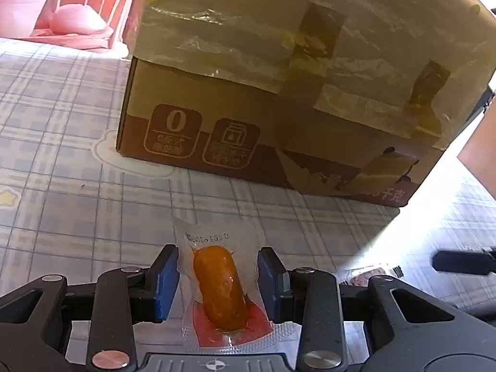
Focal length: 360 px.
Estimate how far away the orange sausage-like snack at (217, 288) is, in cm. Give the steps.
Actual size: about 1.6 cm
Edge pixels: (201, 293), (240, 283)
Size in pixels = sqrt((240 - 201)^2 + (293 - 283)^2) = 40 px
Distance from the camera = focal length * actual size / size in pixels = 360 * 1.6 / 40 = 14.4 cm
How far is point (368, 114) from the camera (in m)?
0.249
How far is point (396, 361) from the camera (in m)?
0.055
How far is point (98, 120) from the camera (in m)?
0.293
